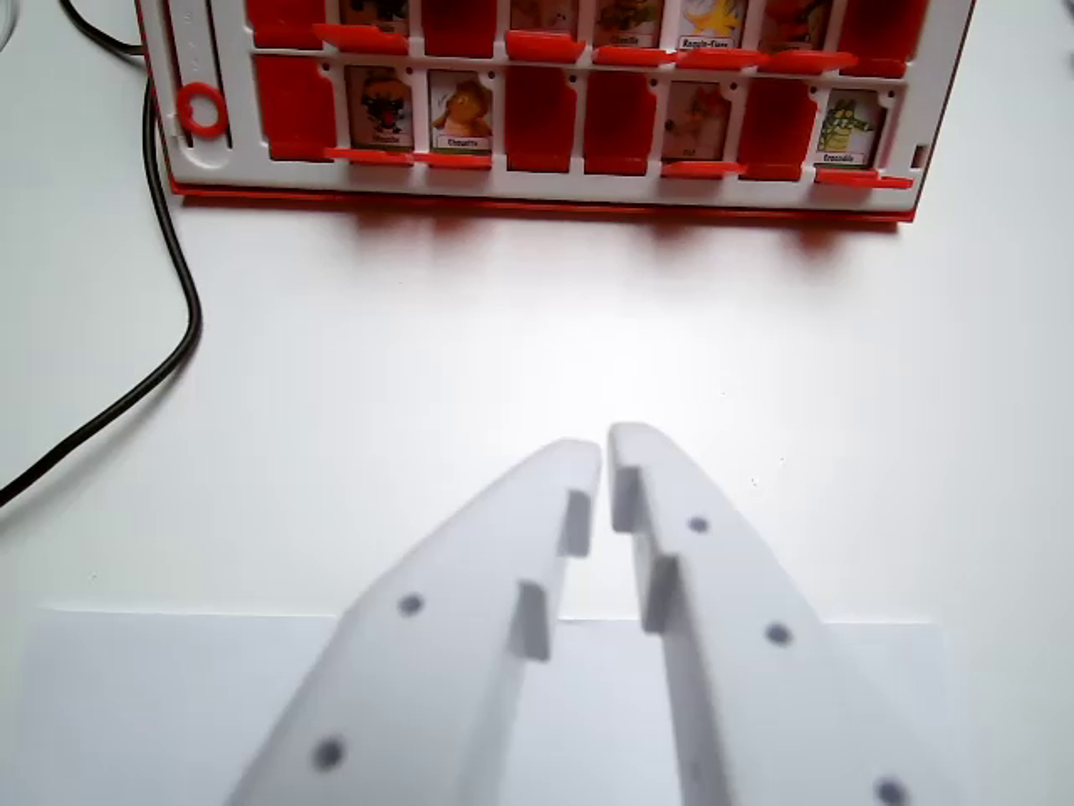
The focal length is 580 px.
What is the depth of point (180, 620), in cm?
18.7
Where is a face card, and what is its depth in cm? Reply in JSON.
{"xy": [386, 111], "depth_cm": 23.3}
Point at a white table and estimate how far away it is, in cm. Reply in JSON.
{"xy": [504, 336], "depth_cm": 23.0}
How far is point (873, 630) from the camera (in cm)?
19.5
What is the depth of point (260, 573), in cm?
19.5
